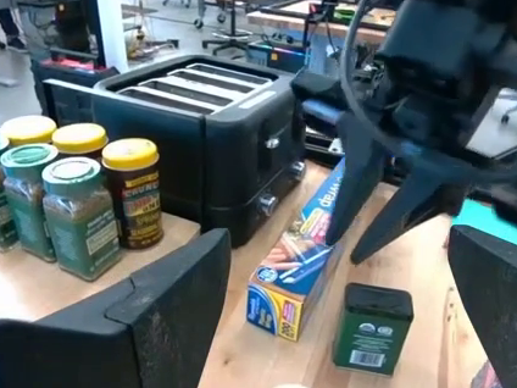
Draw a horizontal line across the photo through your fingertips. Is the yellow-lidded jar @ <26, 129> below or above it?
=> above
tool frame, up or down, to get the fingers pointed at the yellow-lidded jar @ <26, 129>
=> down
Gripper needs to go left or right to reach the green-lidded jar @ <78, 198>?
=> left
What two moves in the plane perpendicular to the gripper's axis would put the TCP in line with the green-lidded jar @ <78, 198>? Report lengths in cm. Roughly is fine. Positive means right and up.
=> [-20, -8]
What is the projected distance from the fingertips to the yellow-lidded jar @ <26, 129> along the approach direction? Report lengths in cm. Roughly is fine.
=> 29
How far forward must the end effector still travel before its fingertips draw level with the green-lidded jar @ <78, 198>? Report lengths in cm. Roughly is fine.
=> 21
